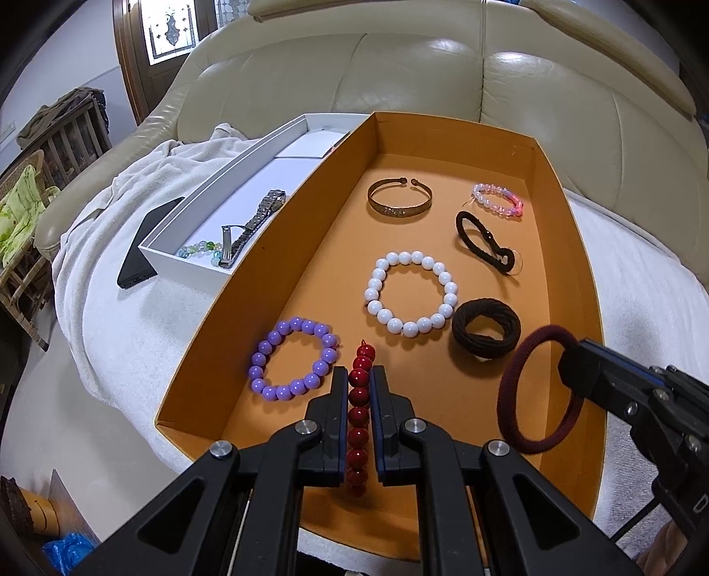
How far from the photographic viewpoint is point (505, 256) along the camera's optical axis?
18.7 centimetres

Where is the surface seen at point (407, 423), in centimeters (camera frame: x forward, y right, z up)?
(7.8, 1.6, -3.7)

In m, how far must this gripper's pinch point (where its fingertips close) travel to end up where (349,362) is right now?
0.029

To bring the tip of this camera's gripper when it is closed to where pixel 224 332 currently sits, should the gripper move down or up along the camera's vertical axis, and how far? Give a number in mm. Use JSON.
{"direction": "up", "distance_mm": 19}

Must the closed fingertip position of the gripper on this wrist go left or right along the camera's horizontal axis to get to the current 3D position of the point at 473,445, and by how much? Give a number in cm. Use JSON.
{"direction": "right", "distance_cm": 3.7}

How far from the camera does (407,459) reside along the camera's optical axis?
6.8 cm

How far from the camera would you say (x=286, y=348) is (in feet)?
0.557

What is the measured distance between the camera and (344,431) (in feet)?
0.259

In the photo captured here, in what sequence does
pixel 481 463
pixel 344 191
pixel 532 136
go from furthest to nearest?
pixel 532 136 → pixel 344 191 → pixel 481 463

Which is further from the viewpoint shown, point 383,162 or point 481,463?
point 383,162

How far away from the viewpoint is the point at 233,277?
0.135m

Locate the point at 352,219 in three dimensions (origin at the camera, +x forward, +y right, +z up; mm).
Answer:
(233, -2, 74)

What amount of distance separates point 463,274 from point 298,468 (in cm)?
17.0

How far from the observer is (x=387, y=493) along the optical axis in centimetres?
11.7

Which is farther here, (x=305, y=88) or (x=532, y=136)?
(x=305, y=88)

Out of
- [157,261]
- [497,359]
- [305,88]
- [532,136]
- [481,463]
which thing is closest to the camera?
[481,463]

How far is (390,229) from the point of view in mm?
220

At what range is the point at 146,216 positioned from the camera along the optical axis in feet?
0.924

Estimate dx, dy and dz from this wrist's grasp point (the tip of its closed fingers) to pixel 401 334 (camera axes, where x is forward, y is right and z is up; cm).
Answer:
(3.5, 3.0, 1.6)

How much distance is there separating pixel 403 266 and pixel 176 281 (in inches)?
7.82

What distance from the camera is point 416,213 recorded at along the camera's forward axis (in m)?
0.226

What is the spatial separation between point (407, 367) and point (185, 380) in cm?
12.2

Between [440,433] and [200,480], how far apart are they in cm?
7.0

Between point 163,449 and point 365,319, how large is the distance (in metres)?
0.181

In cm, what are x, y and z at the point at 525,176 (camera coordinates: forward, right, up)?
(25.6, 20.8, 15.5)

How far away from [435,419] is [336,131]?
16.09 inches

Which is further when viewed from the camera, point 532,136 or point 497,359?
point 532,136
